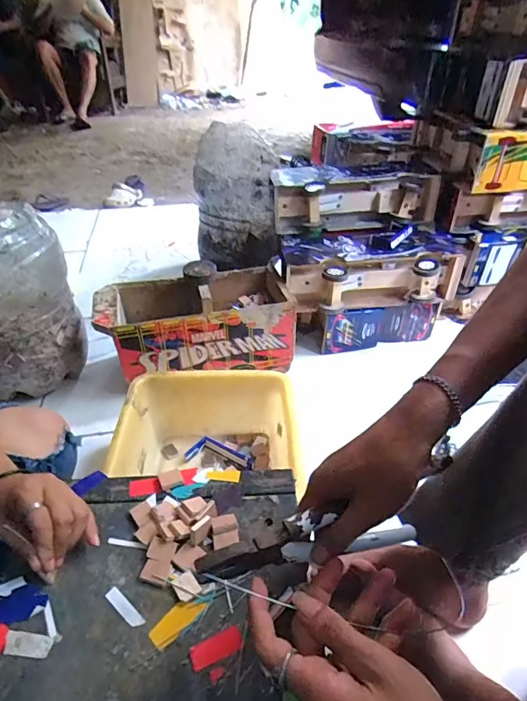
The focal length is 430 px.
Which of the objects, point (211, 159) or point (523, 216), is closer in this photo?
point (523, 216)

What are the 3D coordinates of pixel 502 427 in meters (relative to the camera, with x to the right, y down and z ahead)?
(0.216, 0.070, 0.387)

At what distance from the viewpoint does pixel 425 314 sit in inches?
38.17

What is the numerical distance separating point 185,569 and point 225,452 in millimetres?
344

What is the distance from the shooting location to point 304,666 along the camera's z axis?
0.256 meters

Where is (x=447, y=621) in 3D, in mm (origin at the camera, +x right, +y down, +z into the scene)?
(223, 329, 506)

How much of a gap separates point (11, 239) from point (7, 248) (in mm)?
17

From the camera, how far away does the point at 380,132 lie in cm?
130.7

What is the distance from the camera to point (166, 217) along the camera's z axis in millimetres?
1567

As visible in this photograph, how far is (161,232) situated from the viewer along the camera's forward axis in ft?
4.802

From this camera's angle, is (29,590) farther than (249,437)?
No

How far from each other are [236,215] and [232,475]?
2.514 feet

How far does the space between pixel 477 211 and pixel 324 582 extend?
3.065 feet

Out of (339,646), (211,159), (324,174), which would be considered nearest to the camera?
(339,646)

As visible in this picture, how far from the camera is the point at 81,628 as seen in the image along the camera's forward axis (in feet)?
1.132

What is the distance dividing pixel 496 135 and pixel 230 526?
0.846m

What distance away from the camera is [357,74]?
1831mm

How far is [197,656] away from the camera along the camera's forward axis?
0.331 meters

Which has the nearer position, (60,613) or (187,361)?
(60,613)

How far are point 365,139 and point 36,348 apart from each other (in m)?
1.046

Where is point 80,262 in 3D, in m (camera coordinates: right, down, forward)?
(-0.545, -0.260, 1.290)

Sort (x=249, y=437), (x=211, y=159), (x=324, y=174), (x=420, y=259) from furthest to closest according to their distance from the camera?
1. (x=211, y=159)
2. (x=324, y=174)
3. (x=420, y=259)
4. (x=249, y=437)

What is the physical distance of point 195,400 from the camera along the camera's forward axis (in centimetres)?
75.0
